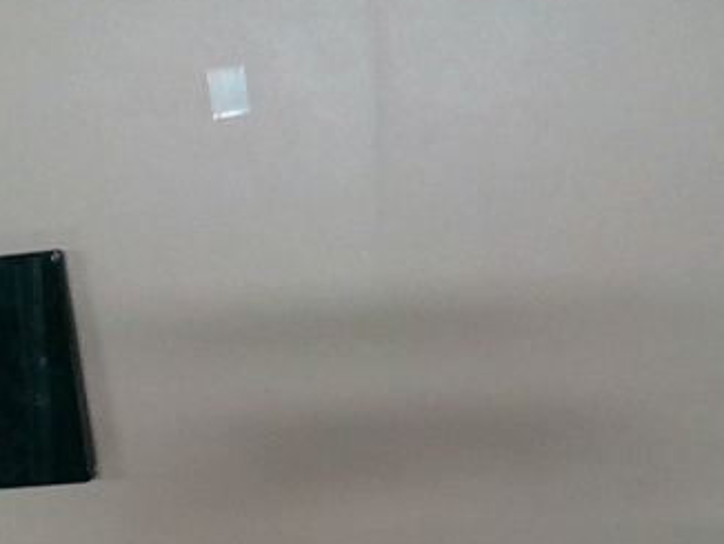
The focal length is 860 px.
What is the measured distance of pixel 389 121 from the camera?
21.30 inches

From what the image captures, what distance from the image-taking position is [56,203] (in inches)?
21.58

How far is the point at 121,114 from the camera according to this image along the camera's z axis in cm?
54.0

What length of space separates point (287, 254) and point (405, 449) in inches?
5.94

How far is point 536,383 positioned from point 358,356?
0.117 meters

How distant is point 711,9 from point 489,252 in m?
0.198

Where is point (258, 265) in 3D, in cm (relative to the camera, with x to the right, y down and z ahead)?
(-6.7, -0.4, 55.4)

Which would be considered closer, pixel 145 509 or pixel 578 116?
pixel 578 116

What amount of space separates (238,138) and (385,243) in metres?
0.114

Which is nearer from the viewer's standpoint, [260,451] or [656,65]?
[656,65]

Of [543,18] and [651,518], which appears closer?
[543,18]

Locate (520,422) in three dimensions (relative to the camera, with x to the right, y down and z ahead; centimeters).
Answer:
(10.3, 9.9, 56.9)

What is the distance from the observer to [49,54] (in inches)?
21.03

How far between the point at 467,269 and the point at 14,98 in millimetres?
309

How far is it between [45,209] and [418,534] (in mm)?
327

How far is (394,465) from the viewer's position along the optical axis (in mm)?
572

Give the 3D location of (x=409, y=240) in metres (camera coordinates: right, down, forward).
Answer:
(0.030, -0.020, 0.552)

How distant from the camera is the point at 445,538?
1.900 ft

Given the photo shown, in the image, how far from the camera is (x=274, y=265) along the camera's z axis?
0.554 m

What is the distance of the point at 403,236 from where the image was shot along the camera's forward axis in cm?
55.1

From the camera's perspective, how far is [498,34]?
20.99 inches
